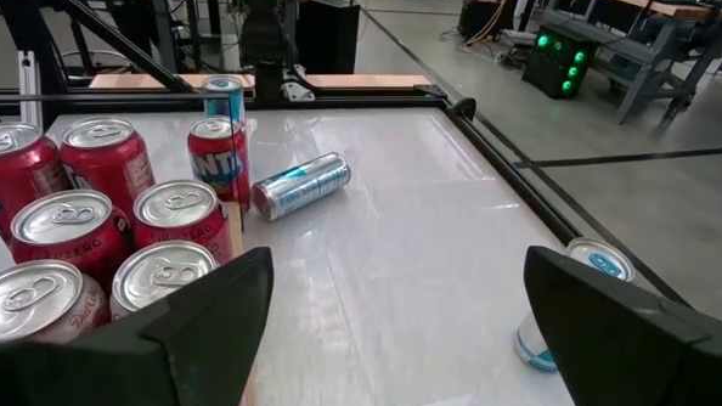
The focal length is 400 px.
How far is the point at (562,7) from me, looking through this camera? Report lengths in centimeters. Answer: 374.6 cm
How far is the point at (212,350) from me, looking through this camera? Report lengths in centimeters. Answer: 7.1 cm
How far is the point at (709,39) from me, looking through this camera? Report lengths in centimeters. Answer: 329.5 cm
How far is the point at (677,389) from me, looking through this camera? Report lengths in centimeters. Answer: 6.3 cm
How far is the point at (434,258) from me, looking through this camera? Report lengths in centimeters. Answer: 49.8 cm
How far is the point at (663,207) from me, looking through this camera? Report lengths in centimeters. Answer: 231.4 cm
